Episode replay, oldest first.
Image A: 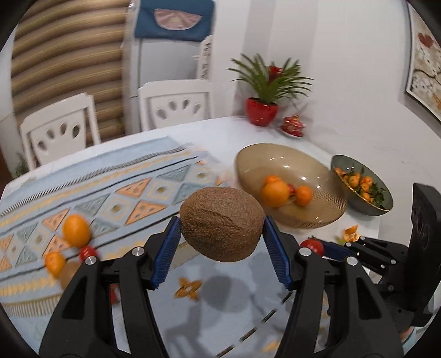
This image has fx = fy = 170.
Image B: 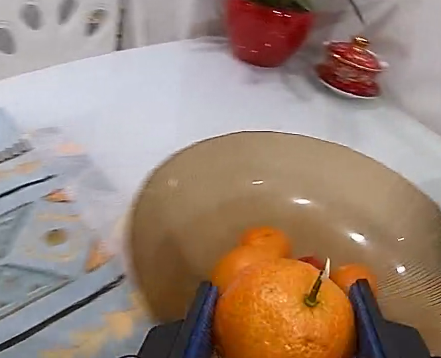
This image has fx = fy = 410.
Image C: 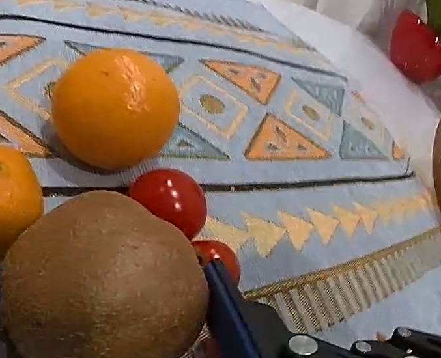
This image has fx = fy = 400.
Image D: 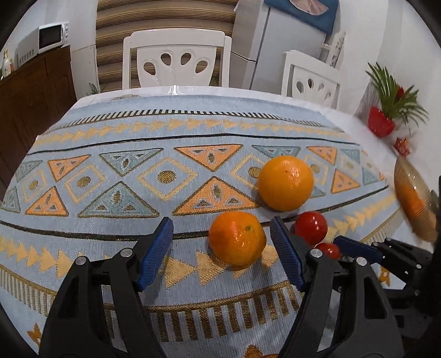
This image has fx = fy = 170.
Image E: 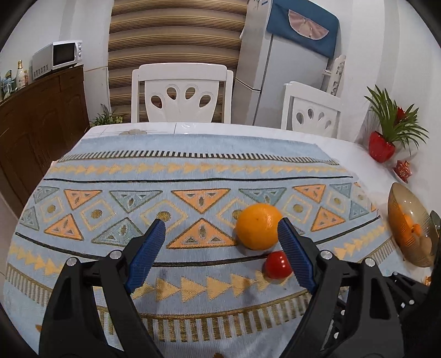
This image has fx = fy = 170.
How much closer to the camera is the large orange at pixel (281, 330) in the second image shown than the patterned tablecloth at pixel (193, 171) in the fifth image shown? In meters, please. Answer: 0.183m.
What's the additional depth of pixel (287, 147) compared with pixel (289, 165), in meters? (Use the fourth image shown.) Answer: Approximately 0.093m.
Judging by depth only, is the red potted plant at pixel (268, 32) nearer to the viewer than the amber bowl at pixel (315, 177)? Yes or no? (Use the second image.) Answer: No.
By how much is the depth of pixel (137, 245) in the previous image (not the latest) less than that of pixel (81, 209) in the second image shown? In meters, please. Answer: 0.257m.
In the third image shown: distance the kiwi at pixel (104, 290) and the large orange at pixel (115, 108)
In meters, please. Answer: Approximately 0.089m.
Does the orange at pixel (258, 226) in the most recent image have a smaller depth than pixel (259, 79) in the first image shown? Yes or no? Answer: Yes.
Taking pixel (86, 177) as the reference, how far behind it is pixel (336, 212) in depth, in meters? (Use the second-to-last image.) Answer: Approximately 0.026m.
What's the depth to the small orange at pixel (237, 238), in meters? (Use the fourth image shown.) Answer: Approximately 0.110m.
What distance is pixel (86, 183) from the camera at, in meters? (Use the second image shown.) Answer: Approximately 0.365m.
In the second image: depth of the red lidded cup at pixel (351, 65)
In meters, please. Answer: Approximately 0.601m.
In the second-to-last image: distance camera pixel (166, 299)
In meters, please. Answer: Approximately 0.096m.
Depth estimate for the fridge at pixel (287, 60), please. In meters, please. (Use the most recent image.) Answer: Approximately 0.846m.
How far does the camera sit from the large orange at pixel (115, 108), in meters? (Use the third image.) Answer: Approximately 0.158m.
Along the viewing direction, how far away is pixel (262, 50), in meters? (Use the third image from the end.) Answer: Approximately 0.355m.
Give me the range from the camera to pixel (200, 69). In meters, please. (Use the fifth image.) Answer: Approximately 0.510m.
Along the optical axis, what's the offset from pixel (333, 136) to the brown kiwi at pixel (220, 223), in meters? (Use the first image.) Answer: Approximately -0.519m.
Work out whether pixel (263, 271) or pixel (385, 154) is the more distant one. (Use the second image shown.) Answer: Pixel (385, 154).
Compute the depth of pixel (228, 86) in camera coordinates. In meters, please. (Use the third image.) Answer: Approximately 0.286m.
